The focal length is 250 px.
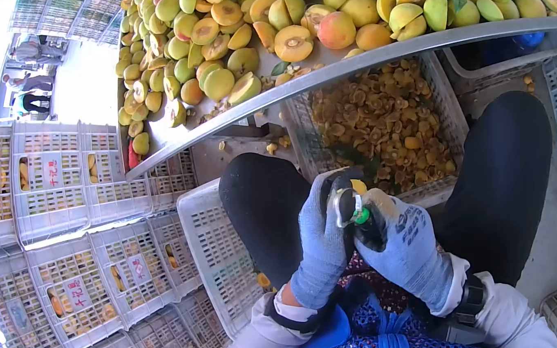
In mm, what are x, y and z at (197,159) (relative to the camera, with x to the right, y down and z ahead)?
(-367, -67, 1087)

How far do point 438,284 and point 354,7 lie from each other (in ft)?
1.312

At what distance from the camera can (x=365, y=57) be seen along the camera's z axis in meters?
0.305

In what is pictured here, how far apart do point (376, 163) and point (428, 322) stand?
0.474 m

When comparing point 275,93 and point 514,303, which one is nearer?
point 514,303

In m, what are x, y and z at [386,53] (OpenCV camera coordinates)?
(0.140, -0.166, 0.290)

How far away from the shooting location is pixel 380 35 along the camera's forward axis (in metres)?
0.310

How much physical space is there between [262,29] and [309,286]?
39.2cm

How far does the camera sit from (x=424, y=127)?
569 mm

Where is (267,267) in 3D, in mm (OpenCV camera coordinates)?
(-24, 167, 430)

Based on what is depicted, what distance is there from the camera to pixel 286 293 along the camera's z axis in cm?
29.0

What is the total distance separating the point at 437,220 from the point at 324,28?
36.2 centimetres

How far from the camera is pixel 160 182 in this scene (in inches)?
36.49

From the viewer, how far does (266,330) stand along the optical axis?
0.282 m

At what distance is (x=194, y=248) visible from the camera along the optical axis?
0.767m

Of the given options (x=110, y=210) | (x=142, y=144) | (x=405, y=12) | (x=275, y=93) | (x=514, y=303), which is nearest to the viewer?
(x=514, y=303)

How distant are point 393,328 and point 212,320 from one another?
103.7 cm

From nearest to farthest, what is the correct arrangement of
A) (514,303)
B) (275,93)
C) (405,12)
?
(514,303) < (405,12) < (275,93)

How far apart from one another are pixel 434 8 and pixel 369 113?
391mm

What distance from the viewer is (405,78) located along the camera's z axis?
543 millimetres

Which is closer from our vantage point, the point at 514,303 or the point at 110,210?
the point at 514,303

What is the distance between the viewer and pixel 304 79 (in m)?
0.349
